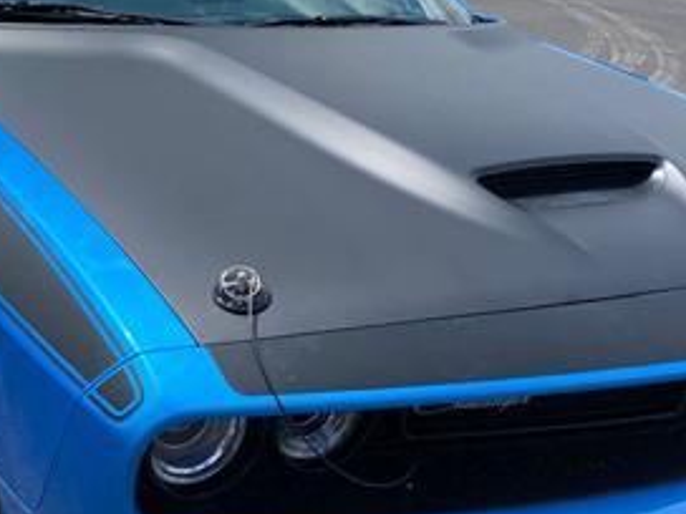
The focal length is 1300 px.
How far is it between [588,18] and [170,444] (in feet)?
34.6

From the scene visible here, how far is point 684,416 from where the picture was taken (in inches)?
82.6

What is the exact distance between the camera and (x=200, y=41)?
114 inches

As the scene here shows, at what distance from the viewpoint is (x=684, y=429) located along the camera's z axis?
2.11 metres

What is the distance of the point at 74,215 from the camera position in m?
2.00

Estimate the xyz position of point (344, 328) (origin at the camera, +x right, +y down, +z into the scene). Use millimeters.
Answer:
(1, 100, 1825)

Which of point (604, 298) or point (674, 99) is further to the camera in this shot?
point (674, 99)

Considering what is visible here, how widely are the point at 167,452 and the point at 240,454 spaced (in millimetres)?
107

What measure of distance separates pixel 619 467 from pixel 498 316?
1.03 ft

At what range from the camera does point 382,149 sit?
2352 millimetres

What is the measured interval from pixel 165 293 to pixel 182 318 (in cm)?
6

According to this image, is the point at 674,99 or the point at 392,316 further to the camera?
the point at 674,99

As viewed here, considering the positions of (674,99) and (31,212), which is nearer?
(31,212)

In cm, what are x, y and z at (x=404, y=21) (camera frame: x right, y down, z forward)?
(16, -63, 346)

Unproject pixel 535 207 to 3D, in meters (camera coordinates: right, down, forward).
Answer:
(0.33, -0.09, 2.27)

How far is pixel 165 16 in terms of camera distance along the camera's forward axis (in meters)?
3.10

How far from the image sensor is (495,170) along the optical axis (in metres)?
2.32

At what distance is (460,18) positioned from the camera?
3.63 meters

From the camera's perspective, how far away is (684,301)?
208 cm

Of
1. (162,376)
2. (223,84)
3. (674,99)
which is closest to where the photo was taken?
(162,376)

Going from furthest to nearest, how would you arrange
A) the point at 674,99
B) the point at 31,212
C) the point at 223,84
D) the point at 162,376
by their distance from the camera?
the point at 674,99, the point at 223,84, the point at 31,212, the point at 162,376

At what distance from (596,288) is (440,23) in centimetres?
165

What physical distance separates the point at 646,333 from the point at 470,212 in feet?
1.18
